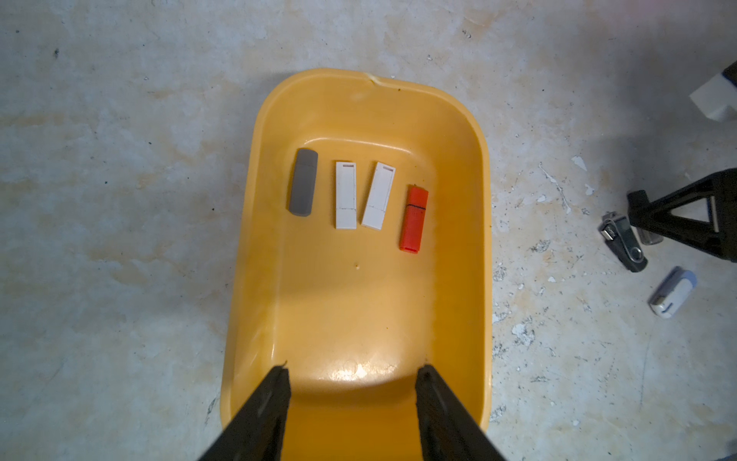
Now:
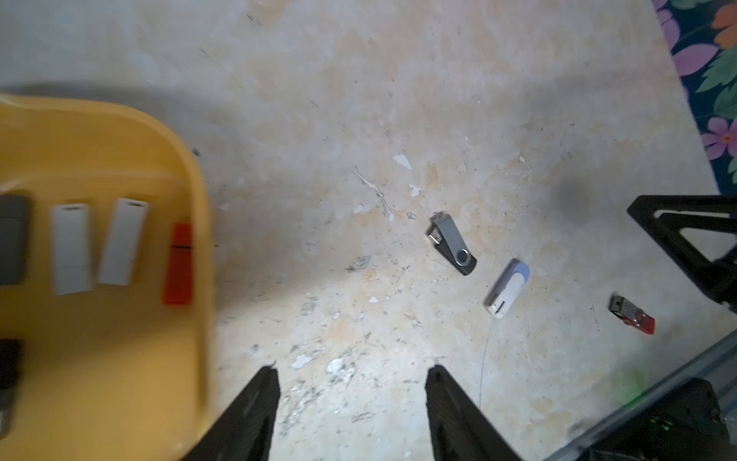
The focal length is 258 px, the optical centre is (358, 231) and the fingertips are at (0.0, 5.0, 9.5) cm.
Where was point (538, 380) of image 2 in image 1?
[698, 386]
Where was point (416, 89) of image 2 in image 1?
[592, 101]
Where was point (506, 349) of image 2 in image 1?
[667, 349]
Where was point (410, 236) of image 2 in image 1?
[583, 230]
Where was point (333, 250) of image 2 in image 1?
[520, 230]
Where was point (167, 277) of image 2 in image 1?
[401, 228]
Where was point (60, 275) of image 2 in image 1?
[338, 214]
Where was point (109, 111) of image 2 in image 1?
[428, 93]
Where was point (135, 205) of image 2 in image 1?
[388, 169]
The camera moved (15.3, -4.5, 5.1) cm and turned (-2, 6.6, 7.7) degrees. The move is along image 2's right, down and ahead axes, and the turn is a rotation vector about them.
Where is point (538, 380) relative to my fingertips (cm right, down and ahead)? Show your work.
Same point in image 1: (698, 386)
Lens distortion: small
With the camera's turn undone = (698, 386) rotated by (2, -6.6, -7.7) degrees = (637, 317)
Shift in x = 637 - 538 = 99 px
Pixels from centre = 637 - 358 = 279 px
Depth = (focal length × move right - pixels from centre × move ahead) / shift = (258 × 15.3 - 279 × 5.1) / 99 = (3947.4 - 1422.9) / 99 = 2524.5 / 99 = 25.5 cm
Right of the camera ≈ 17.9 cm
Down from the camera ≈ 13.7 cm
From the fingertips = (right, down, depth) - fingertips = (17.9, 13.7, 25.5) - (0.0, 5.0, 9.5) = (17.9, 8.7, 16.0) cm
Between the fingers? no
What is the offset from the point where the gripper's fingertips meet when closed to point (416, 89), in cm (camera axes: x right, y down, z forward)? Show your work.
Same point in image 1: (592, 101)
Lens distortion: small
With the camera's turn undone = (592, 101) rotated by (2, -6.6, -7.7) degrees = (529, 75)
Shift in x = 529 - 416 = 113 px
Pixels from centre = 529 - 358 = 171 px
Depth = (focal length × move right - pixels from centre × move ahead) / shift = (258 × 15.3 - 171 × 5.1) / 113 = (3947.4 - 872.1) / 113 = 3075.3 / 113 = 27.2 cm
Right of the camera ≈ 6.2 cm
Down from the camera ≈ -14.0 cm
From the fingertips = (right, down, depth) - fingertips = (6.2, -14.0, 27.2) - (0.0, 5.0, 9.5) = (6.2, -19.0, 17.7) cm
Between the fingers? no
